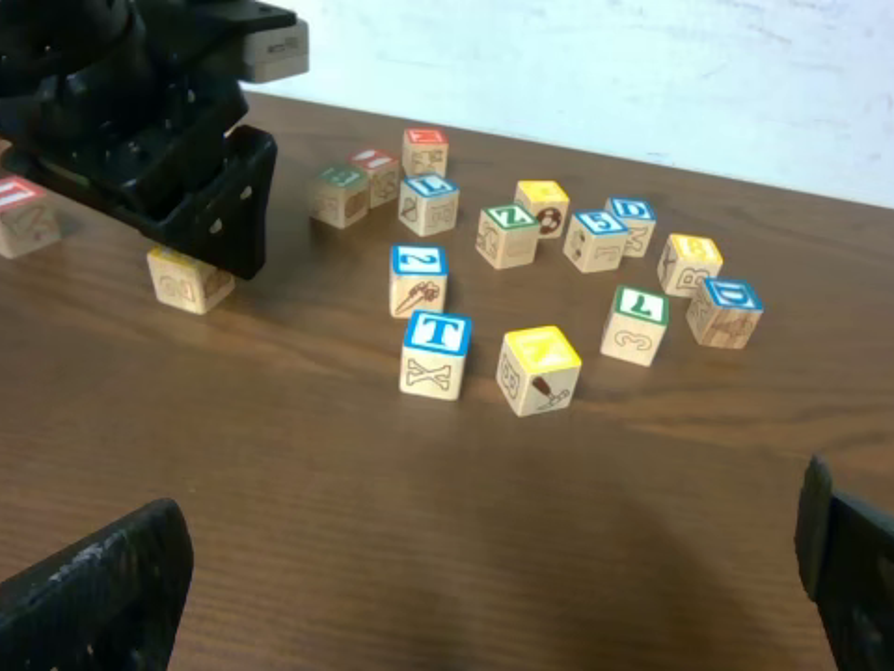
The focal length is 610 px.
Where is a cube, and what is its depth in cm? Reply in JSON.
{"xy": [541, 360], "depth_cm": 28.4}
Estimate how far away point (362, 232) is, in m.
0.405
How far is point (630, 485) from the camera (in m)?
0.274
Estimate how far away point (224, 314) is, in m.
0.324
